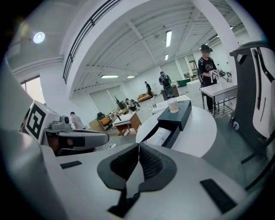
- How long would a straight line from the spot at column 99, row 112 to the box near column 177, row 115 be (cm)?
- 463.6 centimeters.
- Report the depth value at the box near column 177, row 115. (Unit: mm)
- 340 millimeters.
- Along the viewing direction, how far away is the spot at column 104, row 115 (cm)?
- 389.0 centimeters.
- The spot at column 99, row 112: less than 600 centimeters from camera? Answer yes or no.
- Yes.
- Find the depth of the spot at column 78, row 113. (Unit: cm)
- 282.5 centimeters.
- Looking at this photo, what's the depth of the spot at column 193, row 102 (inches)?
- 87.6 inches.
